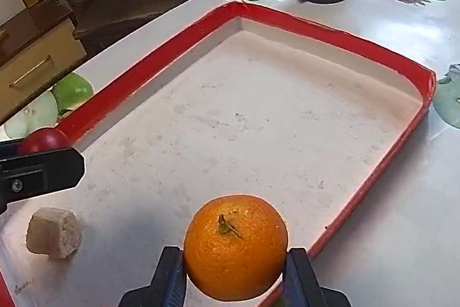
Using a depth slice that isolates whichever of the orange near x=237, y=235 and the red tomato near x=43, y=139 is nearer, would the slice exclude the red tomato near x=43, y=139? yes
Trading the positions of the orange near x=237, y=235 and the red tomato near x=43, y=139, which of them, the red tomato near x=43, y=139 or the orange near x=237, y=235, moves to the right? the red tomato
Suppose this photo were printed on window glass so it reads correctly from indoors. Seen from outdoors, is the orange near x=237, y=235 to the right or left of the red tomato near x=43, y=139? left
